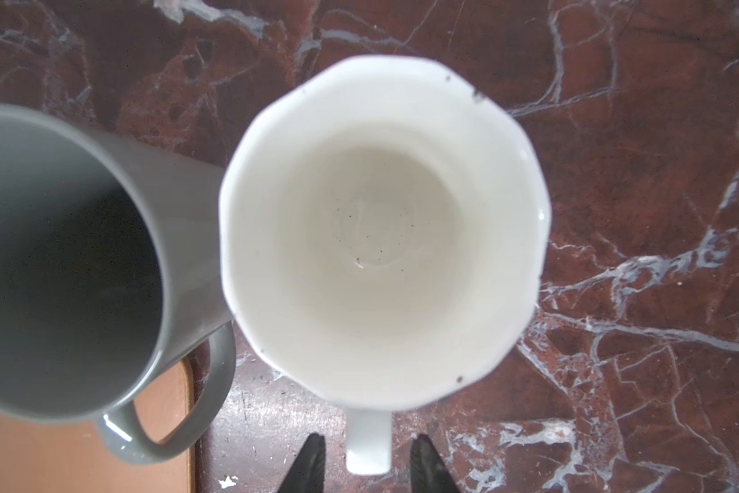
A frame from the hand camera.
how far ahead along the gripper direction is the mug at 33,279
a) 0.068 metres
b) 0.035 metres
b) 0.035 metres
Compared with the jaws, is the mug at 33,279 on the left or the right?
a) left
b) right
a) left
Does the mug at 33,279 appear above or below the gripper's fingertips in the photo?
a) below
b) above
b) above
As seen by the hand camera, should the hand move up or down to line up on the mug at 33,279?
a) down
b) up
b) up
